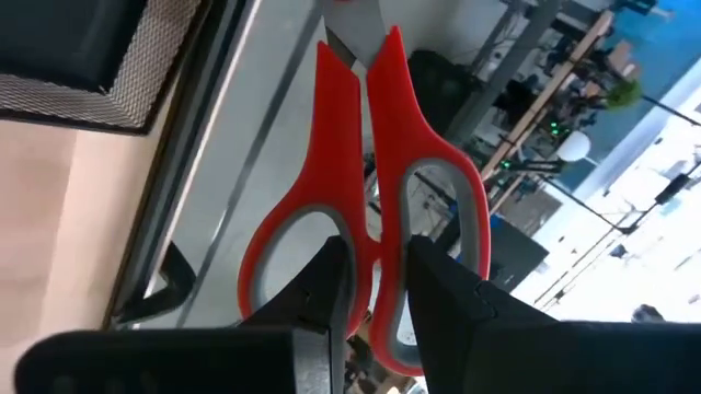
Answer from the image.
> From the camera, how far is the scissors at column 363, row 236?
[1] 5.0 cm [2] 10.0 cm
[2]
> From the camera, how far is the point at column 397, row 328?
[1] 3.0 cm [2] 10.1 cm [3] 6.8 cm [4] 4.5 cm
[2]
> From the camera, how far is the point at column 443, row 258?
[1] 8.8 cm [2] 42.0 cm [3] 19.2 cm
[1]
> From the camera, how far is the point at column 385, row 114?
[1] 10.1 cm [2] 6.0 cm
[1]
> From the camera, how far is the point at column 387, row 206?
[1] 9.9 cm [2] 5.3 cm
[1]
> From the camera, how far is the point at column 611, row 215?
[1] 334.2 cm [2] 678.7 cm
[1]
